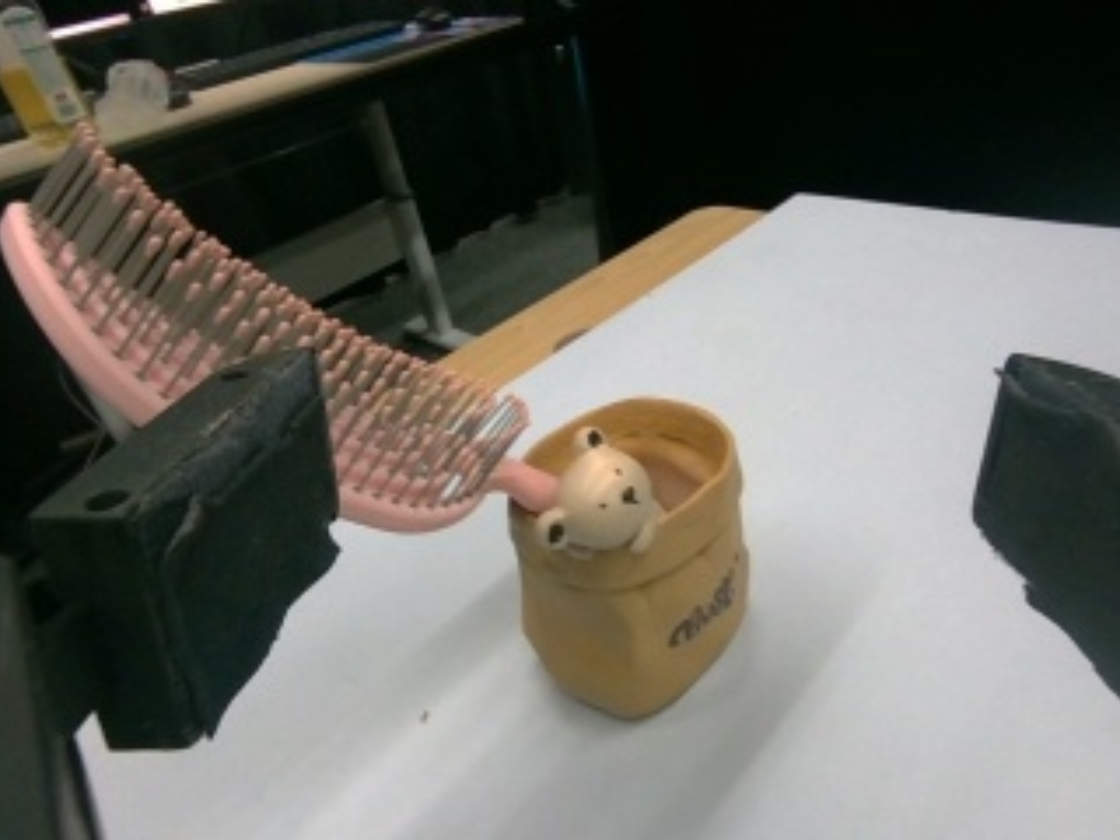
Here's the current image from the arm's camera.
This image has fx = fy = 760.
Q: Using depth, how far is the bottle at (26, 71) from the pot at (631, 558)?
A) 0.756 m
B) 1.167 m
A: B
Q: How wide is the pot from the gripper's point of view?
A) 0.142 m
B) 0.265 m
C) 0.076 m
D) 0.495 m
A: C
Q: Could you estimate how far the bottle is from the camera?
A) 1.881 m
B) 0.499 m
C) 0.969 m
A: C
